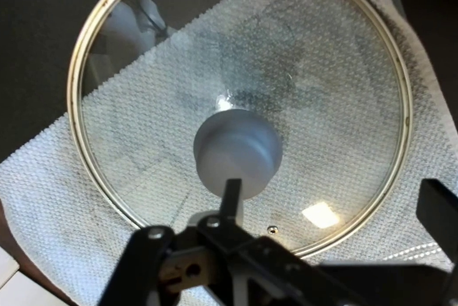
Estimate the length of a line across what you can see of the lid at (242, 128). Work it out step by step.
Actual size ≈ 26.9 cm
Endpoints: (72, 128), (410, 128)
Size in the image = 410 - 72 = 338 px
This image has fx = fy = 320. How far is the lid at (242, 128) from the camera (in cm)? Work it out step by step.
Depth = focal length × actual size / size in the image = 320 × 26.9 / 338 = 25.5 cm
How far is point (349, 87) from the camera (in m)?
0.245
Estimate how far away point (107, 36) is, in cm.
23.4
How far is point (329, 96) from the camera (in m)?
0.249
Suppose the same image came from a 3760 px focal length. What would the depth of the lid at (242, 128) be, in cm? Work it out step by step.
Depth = focal length × actual size / size in the image = 3760 × 26.9 / 338 = 299.2 cm
